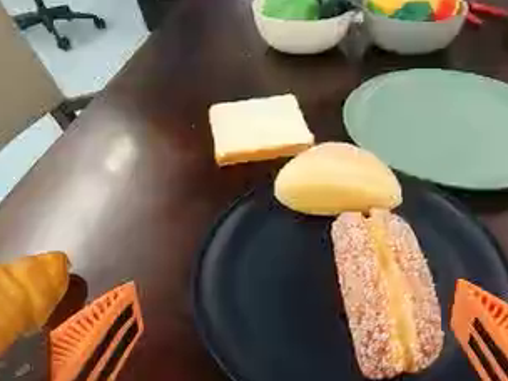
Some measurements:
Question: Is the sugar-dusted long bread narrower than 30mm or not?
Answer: no

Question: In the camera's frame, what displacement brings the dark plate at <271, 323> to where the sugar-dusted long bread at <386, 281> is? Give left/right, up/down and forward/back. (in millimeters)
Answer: right by 78mm; up by 37mm; back by 35mm

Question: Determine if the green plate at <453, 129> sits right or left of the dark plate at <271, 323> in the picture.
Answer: right

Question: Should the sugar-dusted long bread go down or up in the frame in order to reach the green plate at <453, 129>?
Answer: up

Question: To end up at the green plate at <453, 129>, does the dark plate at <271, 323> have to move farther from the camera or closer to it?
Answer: farther

